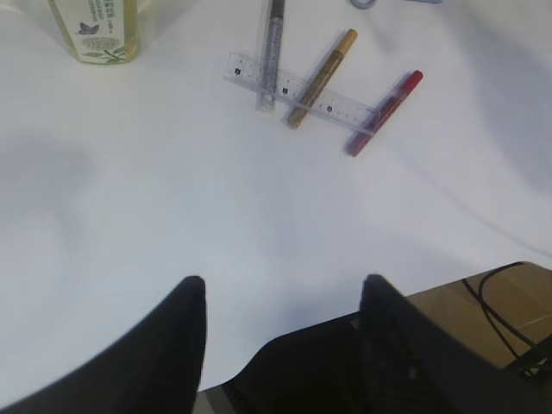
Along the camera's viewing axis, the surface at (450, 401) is 64 mm out.
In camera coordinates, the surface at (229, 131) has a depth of 416 mm.
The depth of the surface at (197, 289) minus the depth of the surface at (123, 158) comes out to -274 mm.
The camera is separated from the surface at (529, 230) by 508 mm.
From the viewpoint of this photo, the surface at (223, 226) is 405 mm away.
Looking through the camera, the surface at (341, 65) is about 458 mm away.
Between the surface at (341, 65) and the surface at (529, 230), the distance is 297 mm.
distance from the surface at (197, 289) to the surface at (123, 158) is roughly 303 mm
